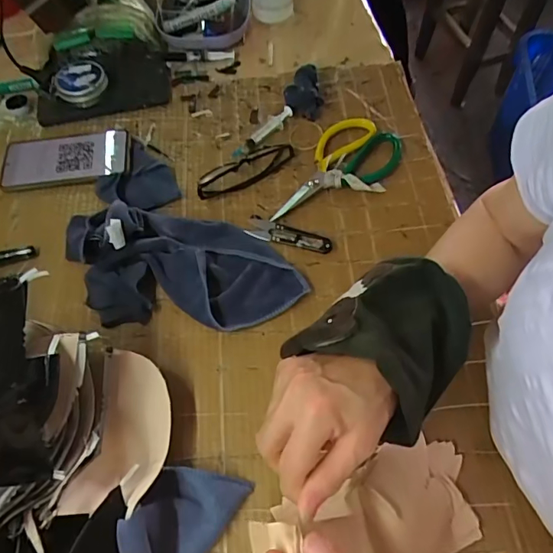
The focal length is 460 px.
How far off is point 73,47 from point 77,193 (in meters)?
0.23

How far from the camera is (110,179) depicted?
1.858 ft

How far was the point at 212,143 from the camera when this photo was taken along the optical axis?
61.3cm

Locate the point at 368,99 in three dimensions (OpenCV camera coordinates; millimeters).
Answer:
(127, -245, 651)

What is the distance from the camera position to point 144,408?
16.66 inches

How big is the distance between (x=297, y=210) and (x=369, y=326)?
259 mm

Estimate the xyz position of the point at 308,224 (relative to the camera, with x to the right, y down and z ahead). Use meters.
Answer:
(0.037, -0.061, 0.544)

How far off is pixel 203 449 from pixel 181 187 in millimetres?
314

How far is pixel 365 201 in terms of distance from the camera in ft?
1.85

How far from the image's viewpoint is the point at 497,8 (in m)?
1.56

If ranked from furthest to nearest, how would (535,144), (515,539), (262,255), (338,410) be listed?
(262,255) > (515,539) > (535,144) > (338,410)

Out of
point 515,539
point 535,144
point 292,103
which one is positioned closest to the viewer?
point 535,144

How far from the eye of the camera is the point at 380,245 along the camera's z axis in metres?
0.54

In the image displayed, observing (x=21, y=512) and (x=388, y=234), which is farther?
(x=388, y=234)

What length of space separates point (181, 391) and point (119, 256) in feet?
0.54

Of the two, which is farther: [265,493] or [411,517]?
[265,493]

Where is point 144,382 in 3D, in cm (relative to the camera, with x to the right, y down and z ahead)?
(-12.4, 9.9, 43.1)

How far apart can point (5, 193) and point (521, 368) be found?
0.59 metres

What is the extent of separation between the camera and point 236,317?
1.596 feet

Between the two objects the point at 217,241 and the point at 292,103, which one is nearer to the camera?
the point at 217,241

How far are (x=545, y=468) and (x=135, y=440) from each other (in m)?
0.32

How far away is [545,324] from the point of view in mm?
278

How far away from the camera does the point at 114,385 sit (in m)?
0.44
